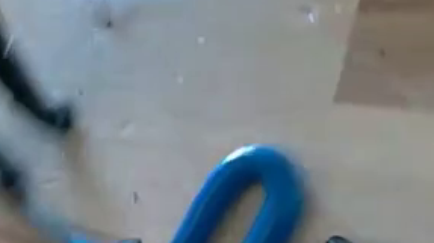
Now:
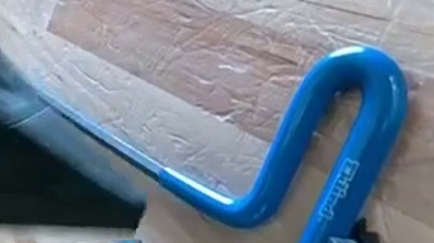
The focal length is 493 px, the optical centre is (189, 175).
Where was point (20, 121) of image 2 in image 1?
moved
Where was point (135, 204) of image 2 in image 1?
moved
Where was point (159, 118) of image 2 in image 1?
out of view
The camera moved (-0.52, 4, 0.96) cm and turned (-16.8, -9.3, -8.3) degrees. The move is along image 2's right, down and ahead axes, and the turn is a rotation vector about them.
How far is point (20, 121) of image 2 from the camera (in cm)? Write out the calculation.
In image 1: it moved, so can't triangulate
Depth ≈ 10.3 cm
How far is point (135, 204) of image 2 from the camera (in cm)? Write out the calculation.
In image 1: it moved, so can't triangulate
Depth ≈ 11.3 cm
